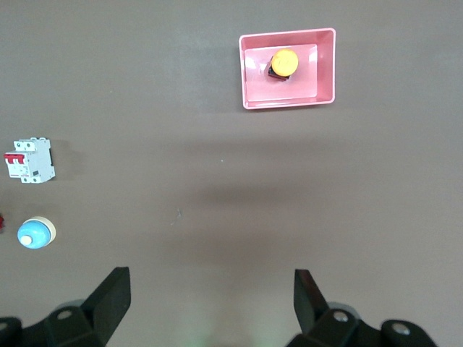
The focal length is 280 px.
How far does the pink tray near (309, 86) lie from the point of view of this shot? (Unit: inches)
19.6 inches
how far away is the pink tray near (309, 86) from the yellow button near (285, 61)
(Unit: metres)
0.106 metres
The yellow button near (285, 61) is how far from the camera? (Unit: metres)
0.410 metres
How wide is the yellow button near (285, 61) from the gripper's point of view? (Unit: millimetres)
38 millimetres
